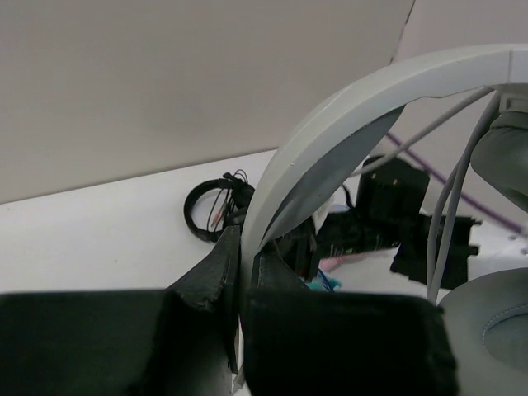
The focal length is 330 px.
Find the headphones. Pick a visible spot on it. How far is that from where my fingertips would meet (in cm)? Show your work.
Where the fingertips would meet: pixel (250, 237), depth ≈ 14.9 cm
Headphones: pixel (239, 195), depth ≈ 71.4 cm
Forward = object depth - fingertip depth = 71.4 - 14.9 = 56.5 cm
Right of the fingertips ≈ -4.7 cm
Down from the fingertips ≈ -2.8 cm
Total distance = √(forward² + right² + down²) = √(56.5² + (-4.7)² + (-2.8)²) = 56.8 cm
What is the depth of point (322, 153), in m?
0.09
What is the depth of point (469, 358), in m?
0.14
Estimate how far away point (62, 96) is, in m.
0.59
